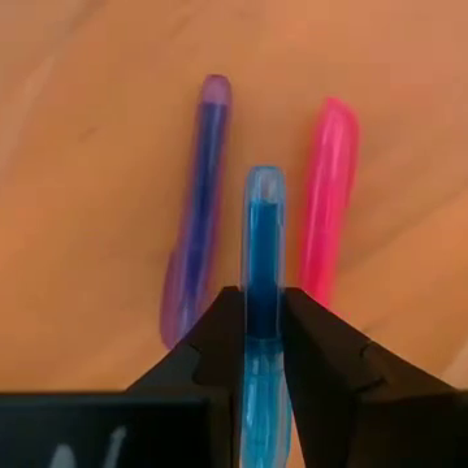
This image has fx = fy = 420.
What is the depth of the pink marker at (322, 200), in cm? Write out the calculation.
Actual size ≈ 1.3 cm
Opposite edges: (307, 197), (347, 205)
Size in pixels = √((347 - 307)² + (205 - 197)²) = 41 px
Depth = focal length × actual size / size in pixels = 420 × 1.3 / 41 = 13.3 cm
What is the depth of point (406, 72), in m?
0.132
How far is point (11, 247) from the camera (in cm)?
14.3
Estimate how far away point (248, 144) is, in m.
0.136
